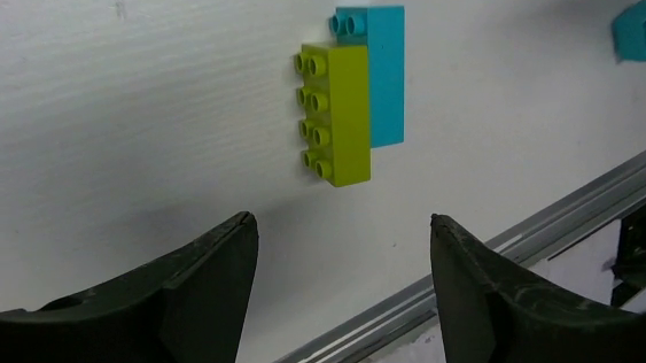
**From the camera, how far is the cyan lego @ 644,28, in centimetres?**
30.4cm

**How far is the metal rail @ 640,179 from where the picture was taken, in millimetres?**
402mm

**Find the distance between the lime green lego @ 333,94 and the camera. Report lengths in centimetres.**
19.6cm

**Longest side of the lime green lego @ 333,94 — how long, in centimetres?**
6.3cm

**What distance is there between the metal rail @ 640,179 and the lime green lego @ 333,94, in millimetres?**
338mm

